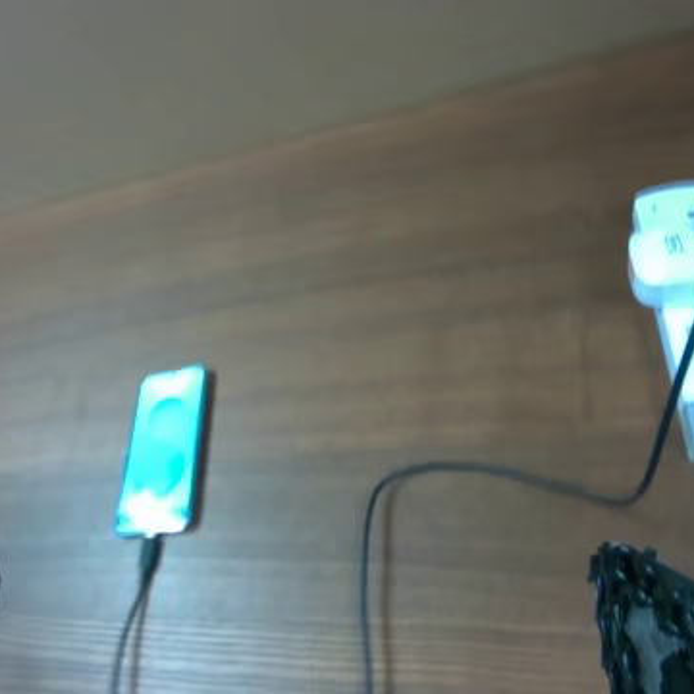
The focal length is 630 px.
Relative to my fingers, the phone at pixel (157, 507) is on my left.
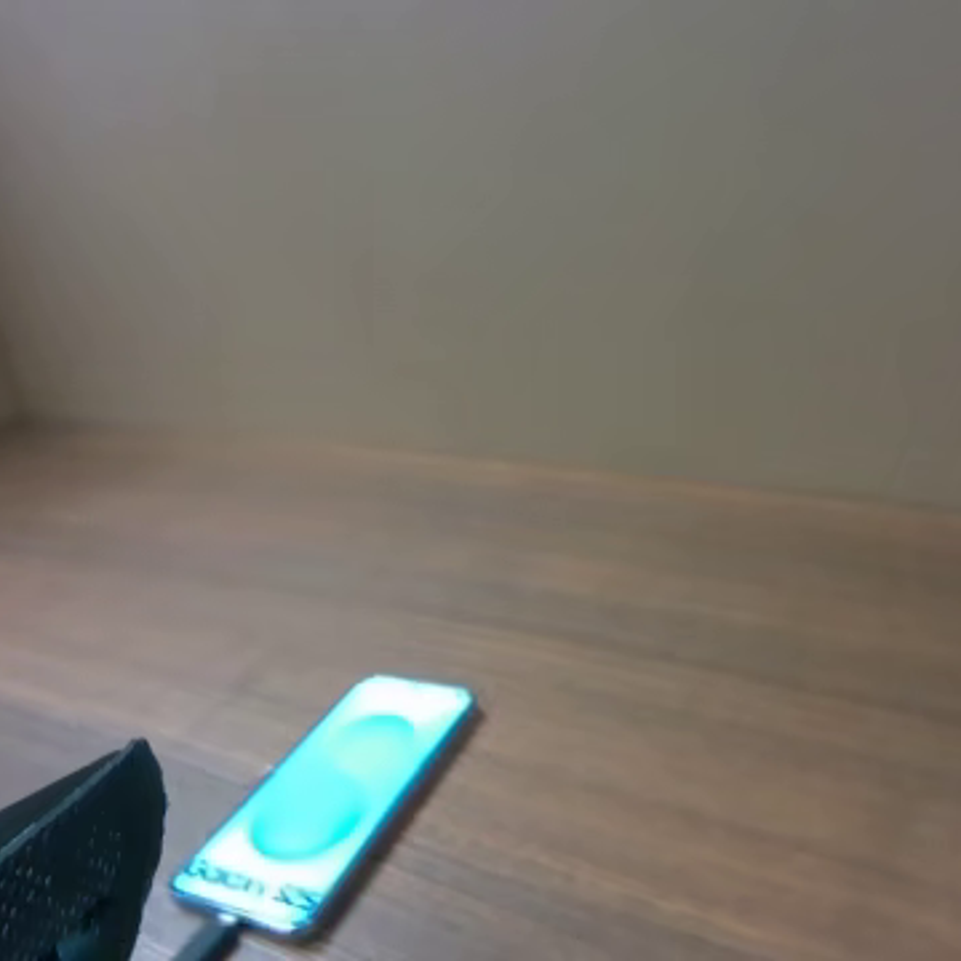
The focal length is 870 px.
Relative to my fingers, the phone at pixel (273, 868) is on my left.
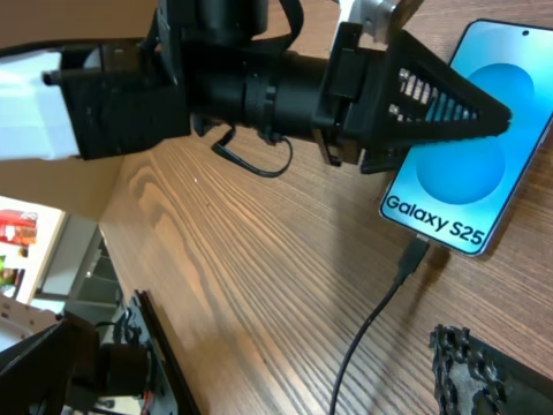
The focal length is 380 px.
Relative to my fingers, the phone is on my right.
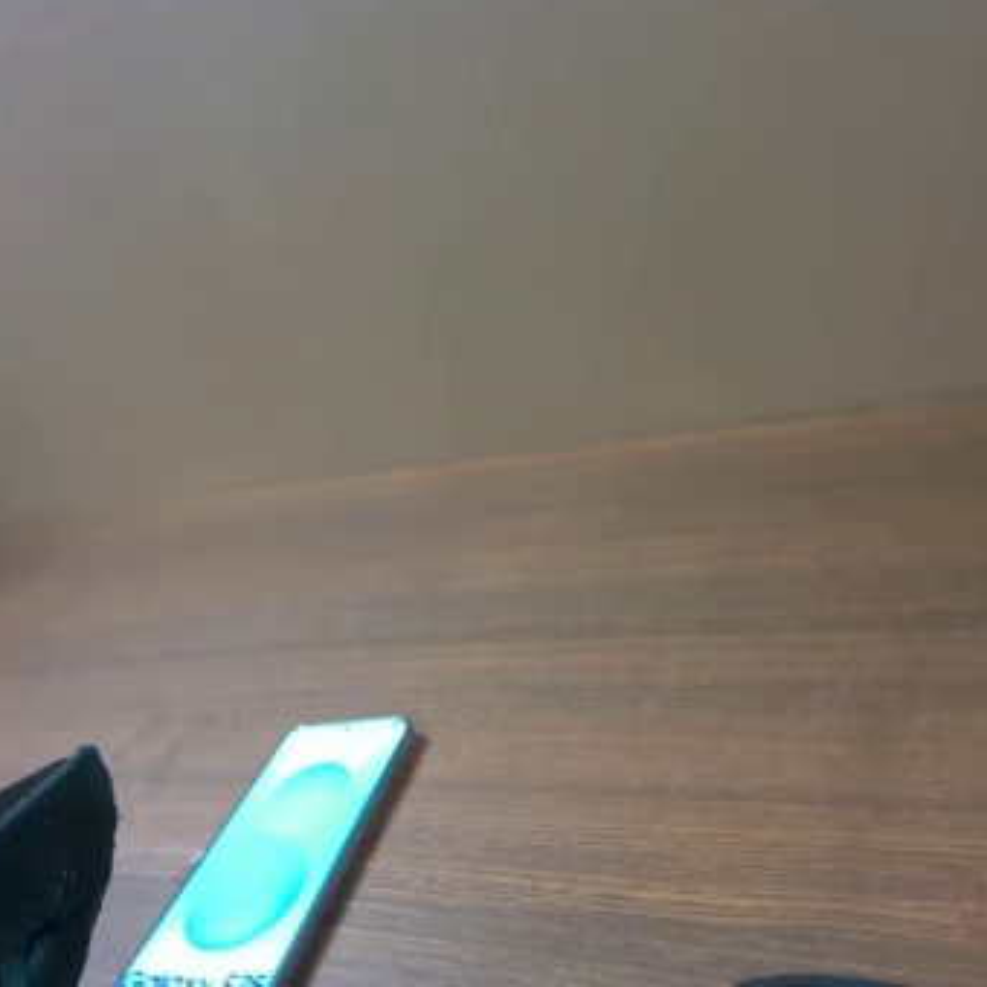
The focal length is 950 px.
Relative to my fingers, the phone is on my left.
